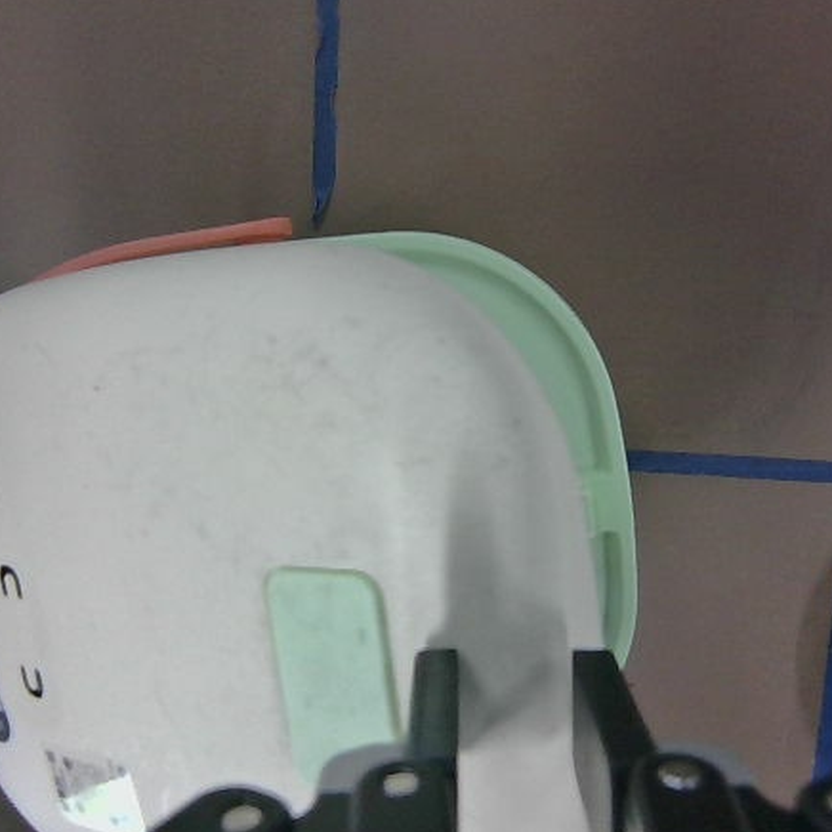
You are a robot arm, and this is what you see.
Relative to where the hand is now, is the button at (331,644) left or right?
left
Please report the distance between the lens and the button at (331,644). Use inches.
6.7 in
